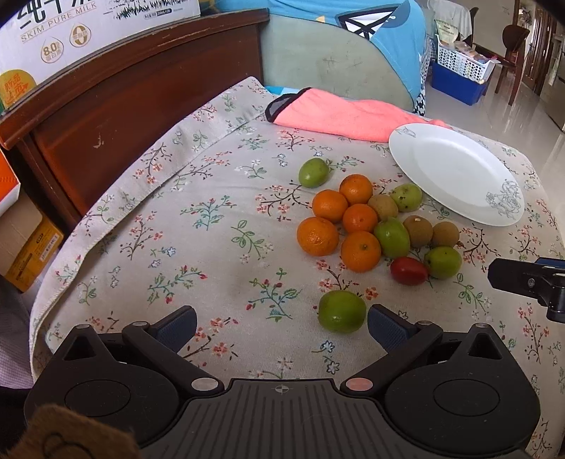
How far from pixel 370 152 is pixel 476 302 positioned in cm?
22.2

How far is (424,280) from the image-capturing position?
0.618 feet

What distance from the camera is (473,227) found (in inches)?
8.96

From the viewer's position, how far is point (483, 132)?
103.7cm

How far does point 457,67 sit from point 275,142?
1699mm

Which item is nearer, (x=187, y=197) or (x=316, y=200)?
(x=316, y=200)

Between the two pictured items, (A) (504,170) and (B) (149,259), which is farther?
(A) (504,170)

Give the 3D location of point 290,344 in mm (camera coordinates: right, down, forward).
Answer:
(5, 70, 177)

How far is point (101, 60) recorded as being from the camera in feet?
0.572

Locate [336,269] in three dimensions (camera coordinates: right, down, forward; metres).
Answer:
(0.043, 0.020, 0.211)

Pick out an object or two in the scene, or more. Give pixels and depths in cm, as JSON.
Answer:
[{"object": "wooden headboard", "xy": [141, 92], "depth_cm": 25.4}, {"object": "red tomato", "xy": [409, 270], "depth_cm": 18.8}, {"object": "flowered tablecloth", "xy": [212, 226], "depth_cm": 24.5}]

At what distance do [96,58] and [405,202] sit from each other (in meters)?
0.349

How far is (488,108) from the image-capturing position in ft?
4.182

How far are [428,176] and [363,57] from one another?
0.282 metres

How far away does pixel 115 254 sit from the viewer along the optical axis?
0.772 ft

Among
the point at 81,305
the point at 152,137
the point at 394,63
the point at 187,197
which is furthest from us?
the point at 394,63

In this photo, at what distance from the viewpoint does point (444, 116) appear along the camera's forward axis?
43.87 inches

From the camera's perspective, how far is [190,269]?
218 mm
